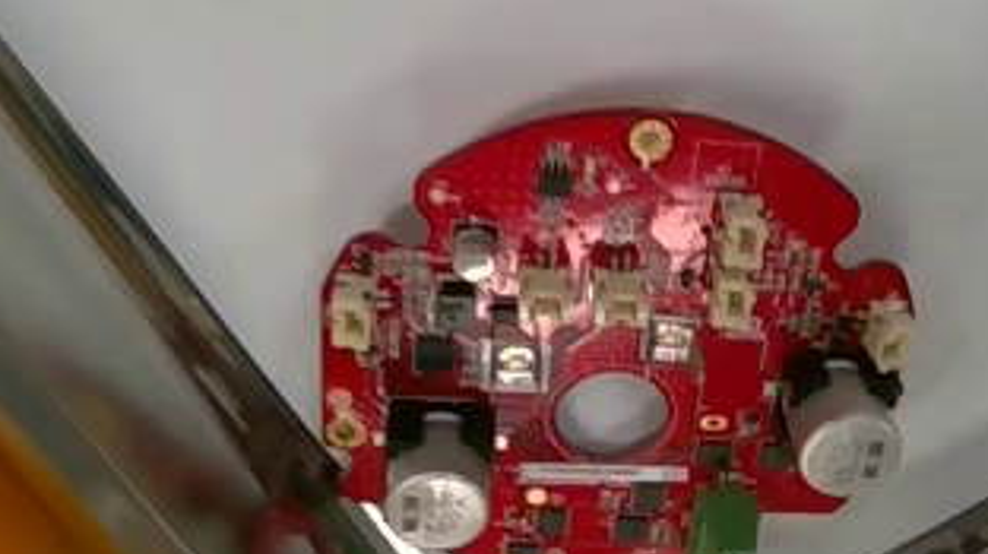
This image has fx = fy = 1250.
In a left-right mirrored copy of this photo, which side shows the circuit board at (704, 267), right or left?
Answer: left
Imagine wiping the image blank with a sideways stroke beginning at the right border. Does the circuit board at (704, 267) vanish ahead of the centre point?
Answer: yes
